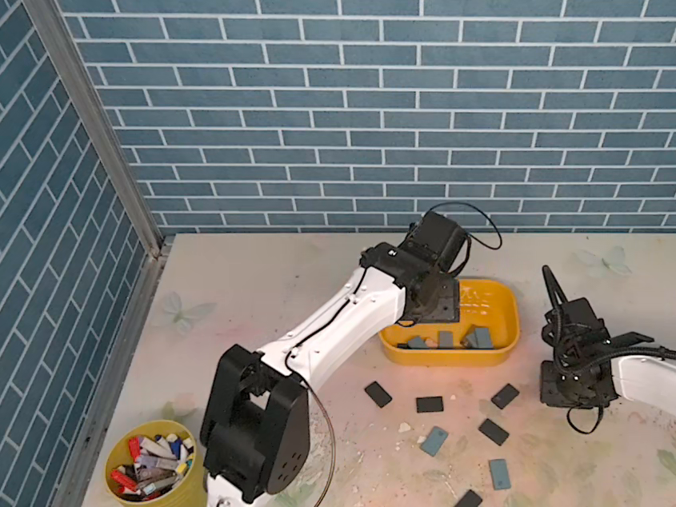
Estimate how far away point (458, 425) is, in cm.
97.0
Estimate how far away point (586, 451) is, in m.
0.94
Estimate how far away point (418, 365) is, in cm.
103.8
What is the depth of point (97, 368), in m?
1.07
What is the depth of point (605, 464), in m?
0.93
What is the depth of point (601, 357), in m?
0.70
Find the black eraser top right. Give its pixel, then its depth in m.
(508, 393), 1.000 m
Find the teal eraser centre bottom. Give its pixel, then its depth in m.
(501, 480), 0.901 m
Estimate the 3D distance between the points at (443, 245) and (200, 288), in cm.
61.1
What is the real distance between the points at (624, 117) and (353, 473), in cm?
76.7
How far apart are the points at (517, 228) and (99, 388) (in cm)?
87.0
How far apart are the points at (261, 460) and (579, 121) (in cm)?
81.5
